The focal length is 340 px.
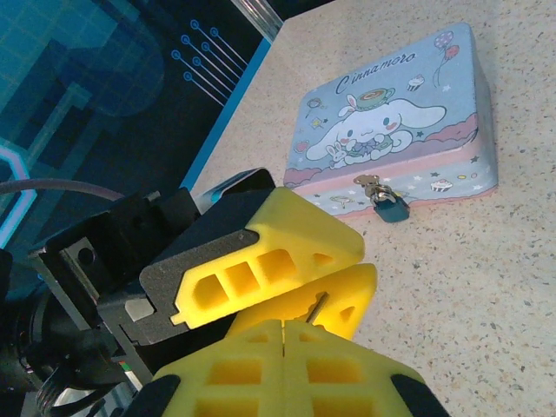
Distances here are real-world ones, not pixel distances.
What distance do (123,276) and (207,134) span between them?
63.8cm

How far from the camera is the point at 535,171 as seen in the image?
0.261 meters

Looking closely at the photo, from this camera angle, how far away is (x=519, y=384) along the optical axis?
21.2cm

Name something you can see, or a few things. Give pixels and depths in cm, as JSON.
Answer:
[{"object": "small dark padlock", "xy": [391, 208], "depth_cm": 30.5}, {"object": "key", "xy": [319, 307], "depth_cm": 11.0}]

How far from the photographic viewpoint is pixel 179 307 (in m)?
0.105

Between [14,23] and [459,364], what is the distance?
710mm

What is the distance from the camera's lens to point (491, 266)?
252 millimetres

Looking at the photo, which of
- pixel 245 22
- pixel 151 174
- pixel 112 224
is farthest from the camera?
pixel 245 22

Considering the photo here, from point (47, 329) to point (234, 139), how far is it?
51.3 cm

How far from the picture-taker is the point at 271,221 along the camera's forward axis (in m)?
0.104

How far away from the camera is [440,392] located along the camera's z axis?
237 millimetres

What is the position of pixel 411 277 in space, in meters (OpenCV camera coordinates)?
(0.112, 0.056, 0.289)

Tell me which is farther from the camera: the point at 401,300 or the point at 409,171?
the point at 401,300

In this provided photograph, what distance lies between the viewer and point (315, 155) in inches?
12.80

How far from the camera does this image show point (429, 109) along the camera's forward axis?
0.853 ft

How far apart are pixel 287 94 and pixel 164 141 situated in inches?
10.71

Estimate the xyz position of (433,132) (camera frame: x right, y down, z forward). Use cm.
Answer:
(11.4, -5.9, 24.9)

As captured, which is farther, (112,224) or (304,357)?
(112,224)
